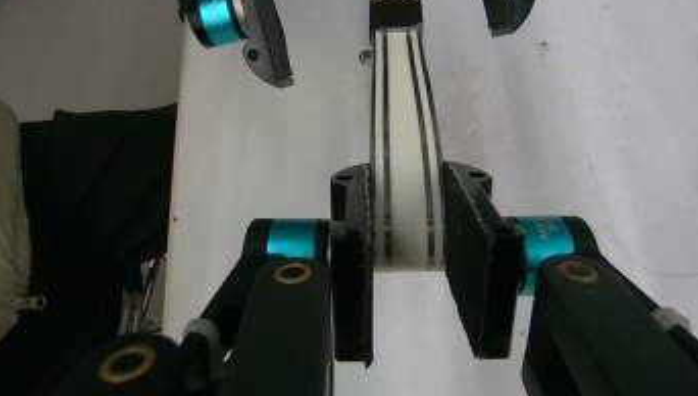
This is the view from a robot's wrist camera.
Q1. How far does the glossy chrome-striped strip at (403, 133) lie from the point of view of this shot?
A1. 10.2 cm

Q2. 60 cm: is point (229, 105) farther than that from the camera? (Y/N)
A2. N

Q3. If you stretched a string from point (282, 125) straight to the glossy chrome-striped strip at (403, 133), how long would it be?
A3. 20.6 cm

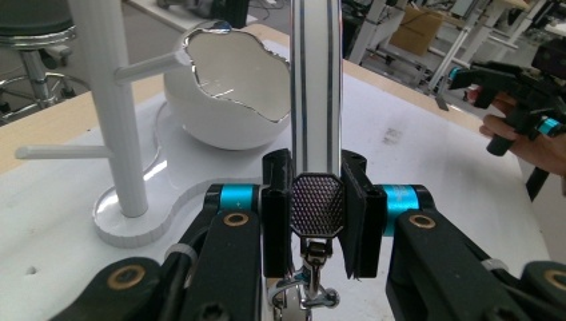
Q4. How far does point (99, 217) lie from the point of view of this shot?
A4. 22.1 cm

Q5. 10 cm: is point (371, 207) farther than that from the camera? (Y/N)
A5. N

Q6. If you stretched a string from point (478, 96) straight to point (333, 64), how long would it be?
A6. 37.2 cm

